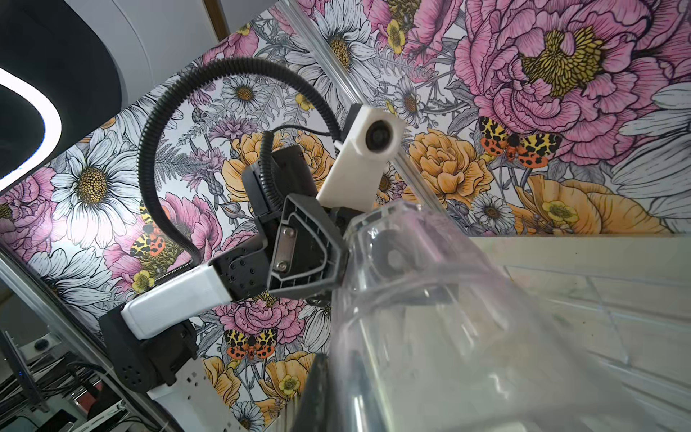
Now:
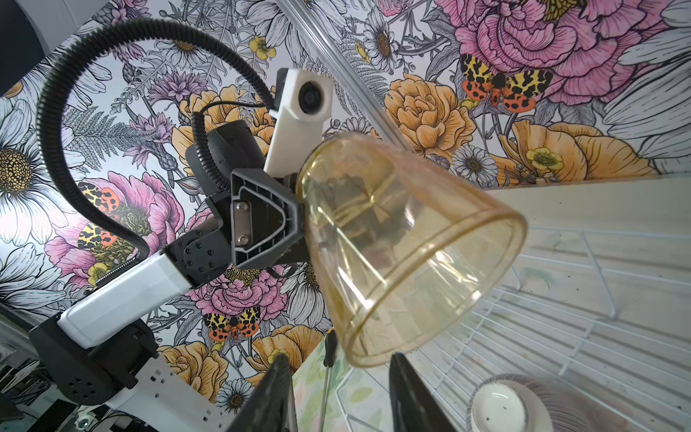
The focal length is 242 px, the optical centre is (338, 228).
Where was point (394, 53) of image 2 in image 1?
[420, 111]
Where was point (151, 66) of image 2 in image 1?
[215, 111]
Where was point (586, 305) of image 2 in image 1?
[601, 351]
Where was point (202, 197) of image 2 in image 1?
[241, 220]
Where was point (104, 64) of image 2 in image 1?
[180, 107]
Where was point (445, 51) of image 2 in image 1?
[465, 113]
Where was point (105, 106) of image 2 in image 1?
[173, 139]
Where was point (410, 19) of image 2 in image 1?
[435, 86]
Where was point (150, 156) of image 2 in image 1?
[202, 182]
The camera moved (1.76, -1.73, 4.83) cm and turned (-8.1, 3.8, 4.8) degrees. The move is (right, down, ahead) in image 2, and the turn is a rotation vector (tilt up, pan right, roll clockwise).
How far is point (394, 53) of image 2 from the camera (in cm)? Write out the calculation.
In image 1: (420, 111)
Lens distortion: small, but non-square pixels can throw off triangulation
Estimated depth ~ 56.2 cm
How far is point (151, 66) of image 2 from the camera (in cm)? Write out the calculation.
In image 1: (215, 111)
Lens distortion: small, but non-square pixels can throw off triangulation
Estimated depth ~ 60.9 cm
